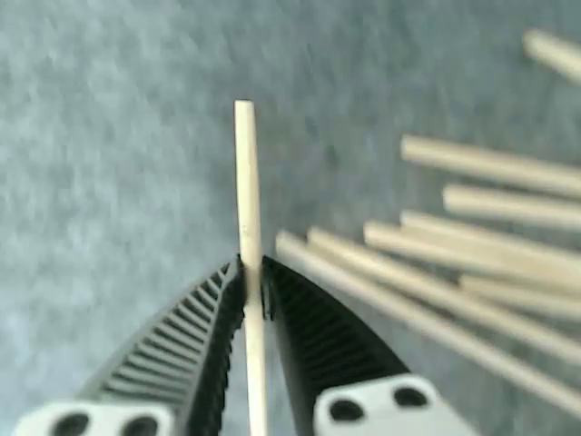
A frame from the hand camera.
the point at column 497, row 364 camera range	15.7 cm
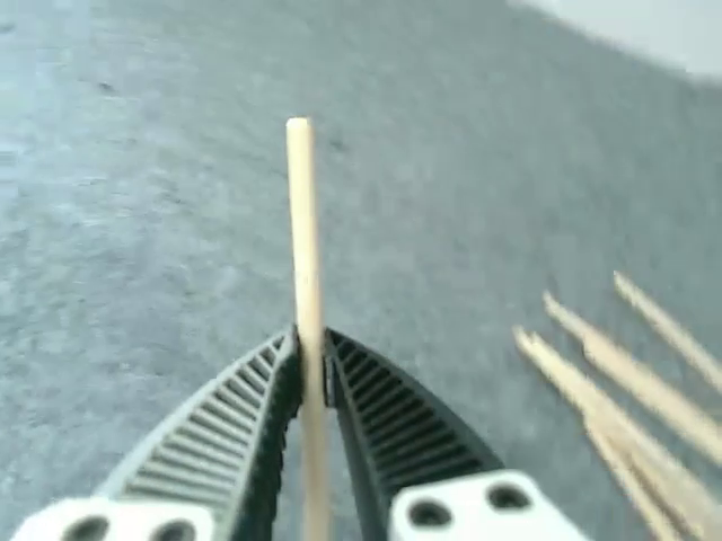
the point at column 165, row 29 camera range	31.1 cm
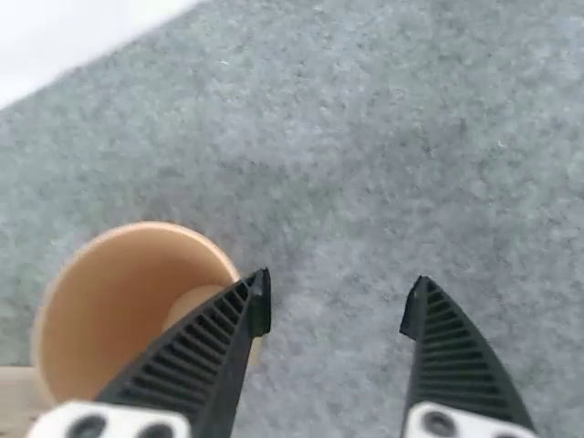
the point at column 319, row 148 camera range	23.3 cm
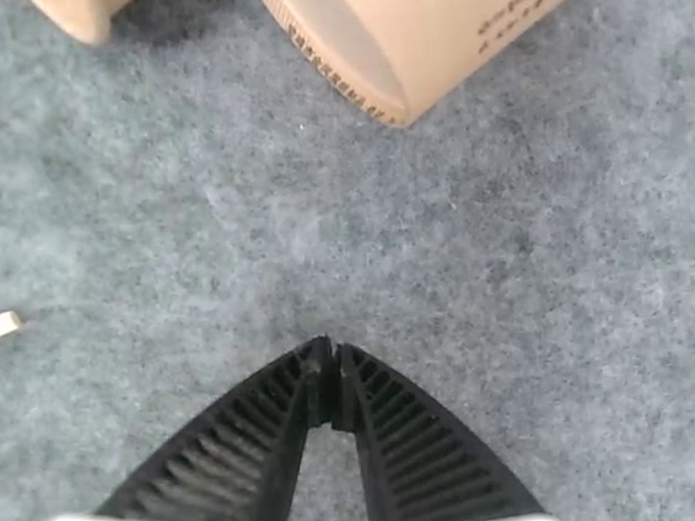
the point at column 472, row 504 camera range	8.2 cm
